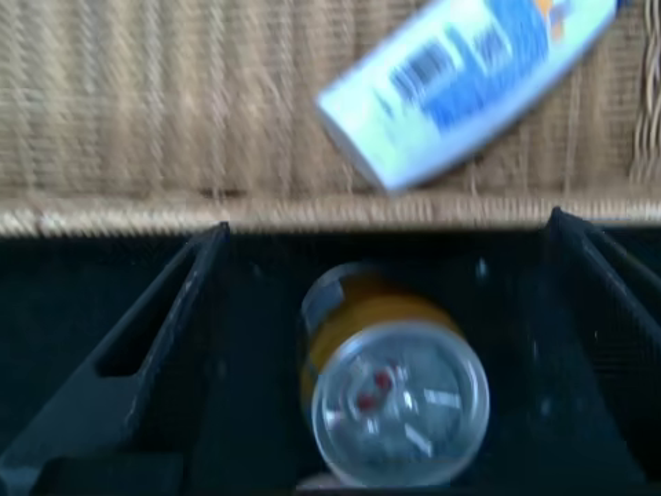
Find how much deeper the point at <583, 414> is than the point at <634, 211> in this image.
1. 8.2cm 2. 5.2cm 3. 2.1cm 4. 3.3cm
1.

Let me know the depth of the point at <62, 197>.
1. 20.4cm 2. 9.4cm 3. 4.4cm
1.

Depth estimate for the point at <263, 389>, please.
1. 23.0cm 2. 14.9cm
1.

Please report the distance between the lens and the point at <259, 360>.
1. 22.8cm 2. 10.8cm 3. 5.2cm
1.

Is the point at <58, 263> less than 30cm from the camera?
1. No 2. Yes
2.

